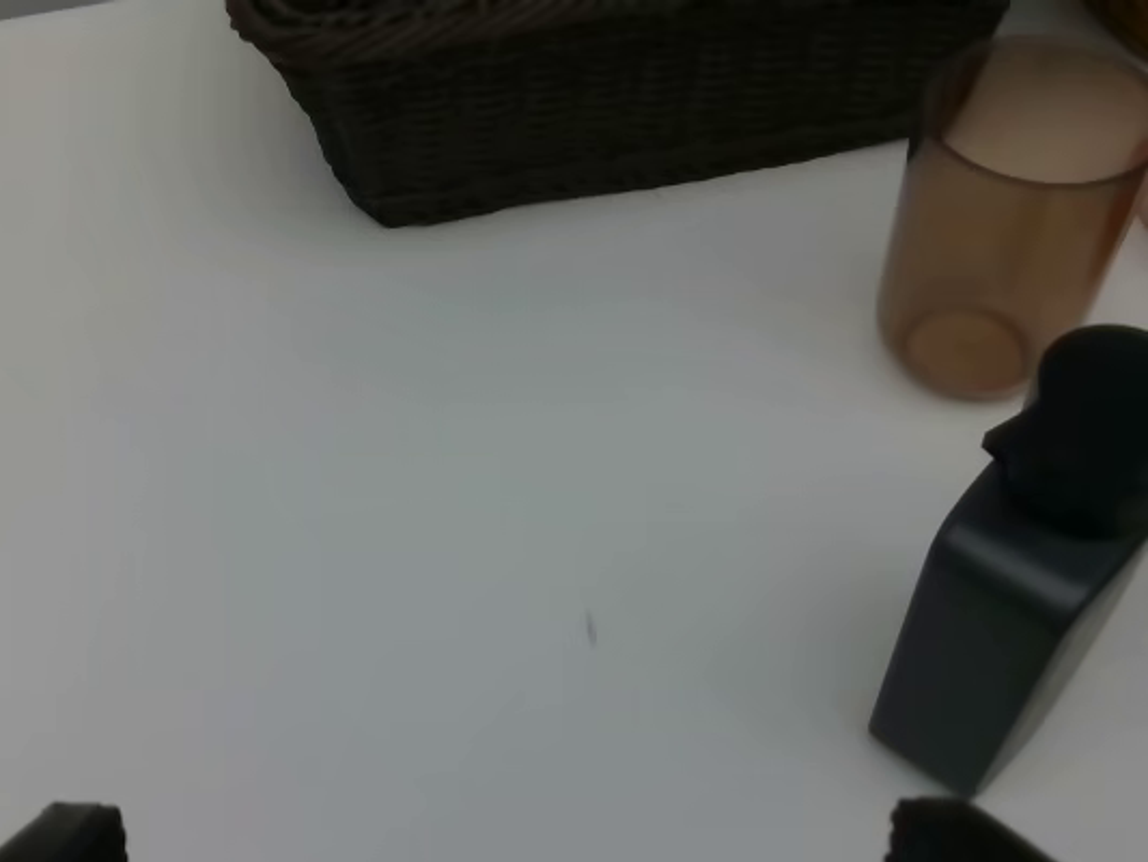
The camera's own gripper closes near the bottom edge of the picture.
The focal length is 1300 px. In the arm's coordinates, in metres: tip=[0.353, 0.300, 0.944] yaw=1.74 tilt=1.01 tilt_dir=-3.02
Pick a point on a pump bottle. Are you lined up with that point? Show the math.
Pump bottle: at (1024, 615)
Where the gripper would land if lowered straight down: below the picture
Gap right in the picture ≈ 0.124 m
Gap up in the picture ≈ 0.097 m
Picture right, in the arm's axes = (cos(yaw), sin(yaw)) = (cos(1.74), sin(1.74)) = (-0.168, 0.986)
Picture up, in the arm's axes = (-sin(yaw), cos(yaw)) = (-0.986, -0.168)
Move = gap right · picture right + gap up · picture up = 0.124 · (-0.168, 0.986) + 0.097 · (-0.986, -0.168) = (-0.116, 0.106) m
Target = tip + move = (0.353, 0.300) + (-0.116, 0.106) = (0.237, 0.406) m
Distance to move = √((-0.116)² + 0.106²) = 0.157 m
Lined up (within 0.02 m)? 0.157 ≥ 0.02, so no
